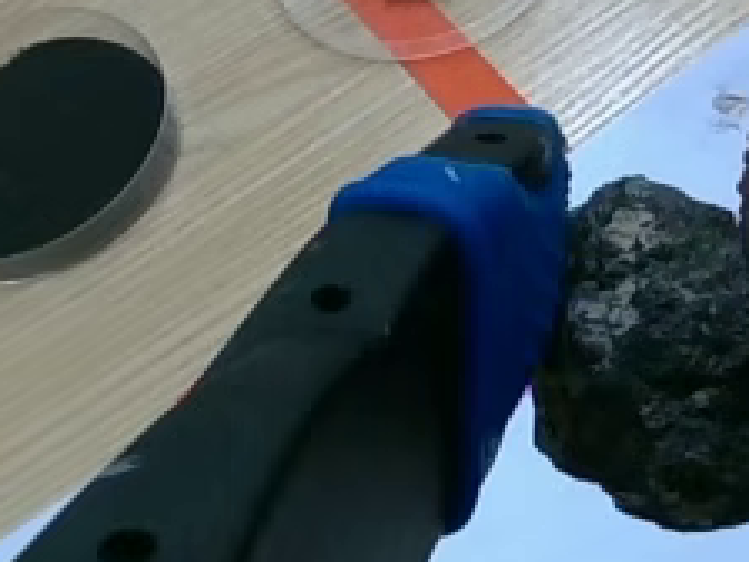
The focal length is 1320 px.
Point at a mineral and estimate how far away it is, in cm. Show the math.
Position in the image: (660, 362)
Endpoints: (660, 182), (660, 526)
Apparent size = 526 - 182 = 344 px
True size: about 3.7 cm
Distance = focal length * true size / apparent size = 1320 * 3.7 / 344 = 14.2 cm
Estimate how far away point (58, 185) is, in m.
0.37
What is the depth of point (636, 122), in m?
0.36
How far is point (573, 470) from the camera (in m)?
0.14
